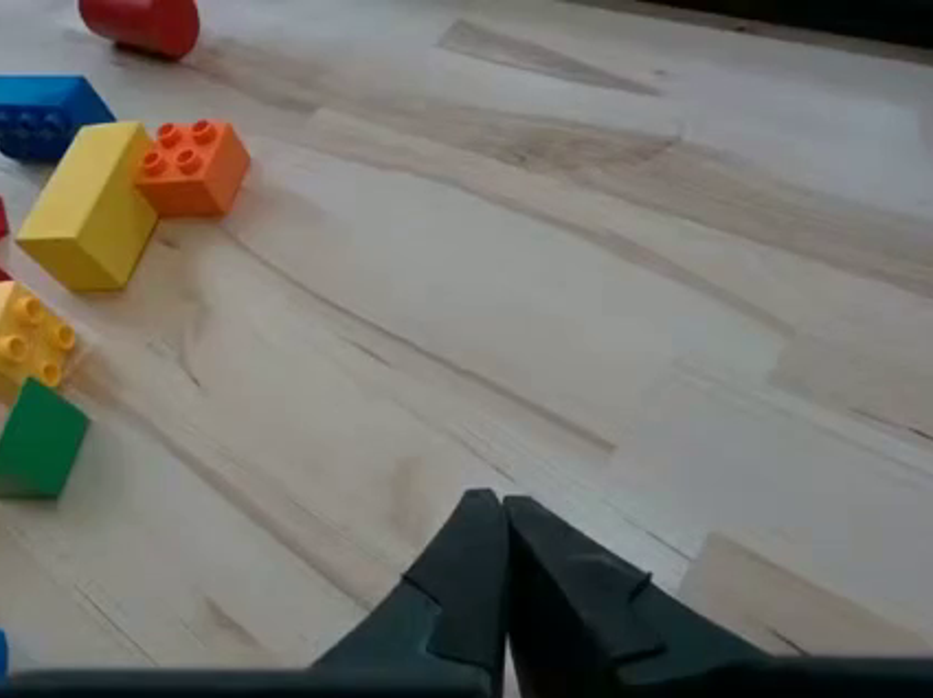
right or left: gripper position relative to the green block at 42,435 in the photo?

Right.

For the blue brick at 27,110 to come in line with the fixed gripper, does it have to move right? Answer yes or no.

Yes.

As seen in the frame, should the blue brick at 27,110 be carried up or down to reach the green block at 42,435?

Down.

